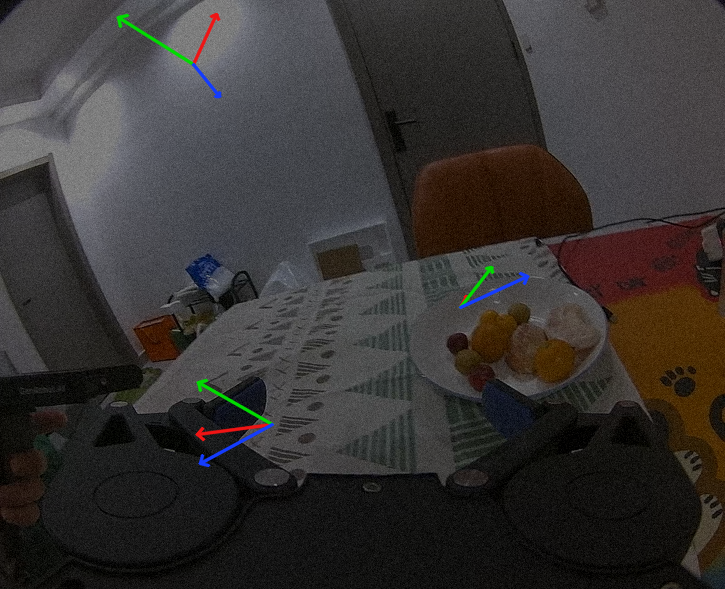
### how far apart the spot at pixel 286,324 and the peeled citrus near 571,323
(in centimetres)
It's about 43.5 cm.

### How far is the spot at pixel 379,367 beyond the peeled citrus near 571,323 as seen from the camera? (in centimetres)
Around 8.9 cm, I think.

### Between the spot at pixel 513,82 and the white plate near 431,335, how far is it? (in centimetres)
About 165.9 cm.

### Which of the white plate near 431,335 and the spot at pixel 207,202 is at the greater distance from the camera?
the spot at pixel 207,202

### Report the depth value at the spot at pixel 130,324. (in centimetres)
The camera is 236.5 cm from the spot at pixel 130,324.

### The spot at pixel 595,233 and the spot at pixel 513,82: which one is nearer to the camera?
the spot at pixel 595,233

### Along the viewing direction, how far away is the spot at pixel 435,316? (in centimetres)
38.4 cm.

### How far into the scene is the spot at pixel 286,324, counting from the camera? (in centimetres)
Roughly 56.0 cm from the viewpoint.

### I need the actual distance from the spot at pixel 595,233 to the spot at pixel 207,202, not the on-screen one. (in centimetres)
They're about 203.1 cm apart.

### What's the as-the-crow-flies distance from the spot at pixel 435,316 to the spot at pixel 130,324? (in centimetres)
Best guess: 293.4 cm.

